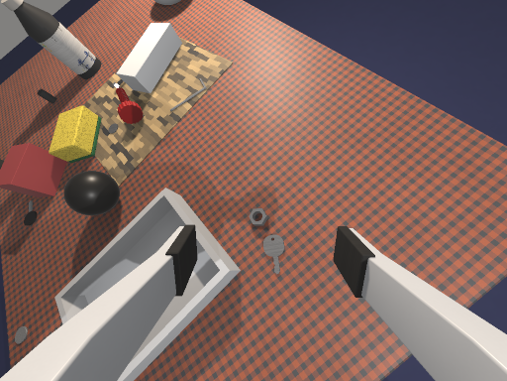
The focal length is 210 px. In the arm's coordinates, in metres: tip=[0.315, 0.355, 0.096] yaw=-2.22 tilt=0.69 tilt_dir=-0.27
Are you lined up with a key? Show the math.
Key: pixel (274, 249)
Going straight down, the gripper lands at: (289, 254)
Offset right in the picture ~ -0.016 m
Offset up in the picture ~ 0.005 m
Picture right, in the arm's axes = (cos(yaw), sin(yaw)) = (cos(-2.22), sin(-2.22)) = (-0.605, -0.797)
Picture up, in the arm's axes = (-sin(yaw), cos(yaw)) = (0.797, -0.605)
Move = offset right * picture right + offset up * picture up = -0.016 * (-0.605, -0.797) + 0.005 * (0.797, -0.605) = (0.014, 0.010) m
Target = tip + move = (0.315, 0.355) + (0.014, 0.010) = (0.329, 0.365) m
Length of the move = sqrt(0.014**2 + 0.010**2) = 0.017 m
Lined up (within 0.02 m)? 0.017 < 0.02, so yes
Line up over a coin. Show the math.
Coin: pixel (113, 128)
Going straight down, the gripper lands at: (289, 254)
Offset right in the picture ~ -0.321 m
Offset up in the picture ~ 0.233 m
Picture right, in the arm's axes = (cos(yaw), sin(yaw)) = (cos(-2.22), sin(-2.22)) = (-0.605, -0.797)
Picture up, in the arm's axes = (-sin(yaw), cos(yaw)) = (0.797, -0.605)
Move = offset right * picture right + offset up * picture up = -0.321 * (-0.605, -0.797) + 0.233 * (0.797, -0.605) = (0.380, 0.115) m
Target = tip + move = (0.315, 0.355) + (0.380, 0.115) = (0.695, 0.470) m
Length of the move = sqrt(0.380**2 + 0.115**2) = 0.397 m
Lined up to begin with (within 0.02 m)? 0.397 >= 0.02, so no
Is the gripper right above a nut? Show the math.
Nut: pixel (254, 213)
Going straight down, the gripper lands at: (289, 254)
Offset right in the picture ~ -0.040 m
Offset up in the picture ~ 0.049 m
Picture right, in the arm's axes = (cos(yaw), sin(yaw)) = (cos(-2.22), sin(-2.22)) = (-0.605, -0.797)
Picture up, in the arm's axes = (-sin(yaw), cos(yaw)) = (0.797, -0.605)
Move = offset right * picture right + offset up * picture up = -0.040 * (-0.605, -0.797) + 0.049 * (0.797, -0.605) = (0.063, 0.002) m
Target = tip + move = (0.315, 0.355) + (0.063, 0.002) = (0.378, 0.357) m
Length of the move = sqrt(0.063**2 + 0.002**2) = 0.063 m
Lined up (within 0.02 m)? 0.063 >= 0.02, so no
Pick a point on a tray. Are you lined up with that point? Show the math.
Tray: pixel (138, 250)
Going straight down, the gripper lands at: (289, 254)
Offset right in the picture ~ -0.212 m
Offset up in the picture ~ 0.008 m
Picture right, in the arm's axes = (cos(yaw), sin(yaw)) = (cos(-2.22), sin(-2.22)) = (-0.605, -0.797)
Picture up, in the arm's axes = (-sin(yaw), cos(yaw)) = (0.797, -0.605)
Move = offset right * picture right + offset up * picture up = -0.212 * (-0.605, -0.797) + 0.008 * (0.797, -0.605) = (0.135, 0.164) m
Target = tip + move = (0.315, 0.355) + (0.135, 0.164) = (0.450, 0.519) m
Length of the move = sqrt(0.135**2 + 0.164**2) = 0.212 m
Lined up (within 0.02 m)? 0.212 >= 0.02, so no
